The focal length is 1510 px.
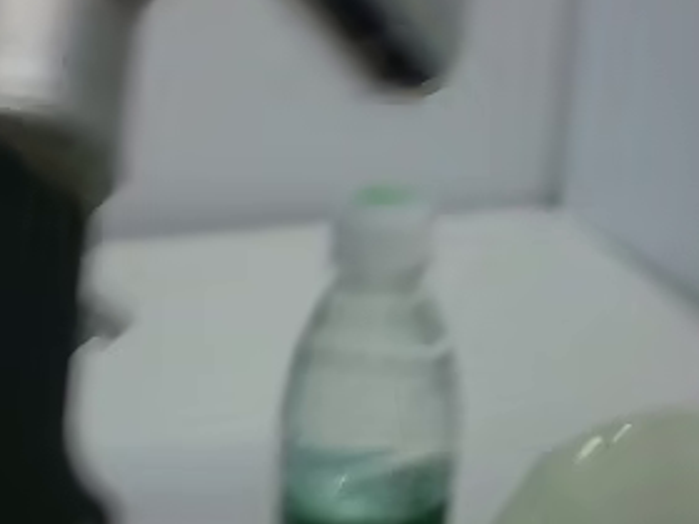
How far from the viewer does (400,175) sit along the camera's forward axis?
0.989 m

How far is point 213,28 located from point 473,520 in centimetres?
39.9

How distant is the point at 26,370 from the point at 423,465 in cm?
15.1

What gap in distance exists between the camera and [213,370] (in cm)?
77.0

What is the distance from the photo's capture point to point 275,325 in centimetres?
82.1

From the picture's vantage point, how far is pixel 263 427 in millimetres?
715

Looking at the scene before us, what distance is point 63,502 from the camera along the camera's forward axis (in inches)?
14.98

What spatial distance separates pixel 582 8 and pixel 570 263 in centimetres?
16.7

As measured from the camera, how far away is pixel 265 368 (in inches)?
30.53

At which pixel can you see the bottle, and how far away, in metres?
[365,470], 0.479 metres

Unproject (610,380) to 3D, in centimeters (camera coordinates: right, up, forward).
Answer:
(13.4, -6.1, 77.1)

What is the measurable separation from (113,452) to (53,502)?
1.025 feet

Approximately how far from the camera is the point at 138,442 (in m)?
0.699

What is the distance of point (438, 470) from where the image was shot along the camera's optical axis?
0.488 meters

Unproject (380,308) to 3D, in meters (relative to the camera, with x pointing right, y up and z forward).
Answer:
(0.010, -0.014, 0.471)

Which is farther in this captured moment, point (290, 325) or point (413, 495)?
point (290, 325)

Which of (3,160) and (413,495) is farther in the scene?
(413,495)

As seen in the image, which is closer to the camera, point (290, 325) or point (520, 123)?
point (290, 325)
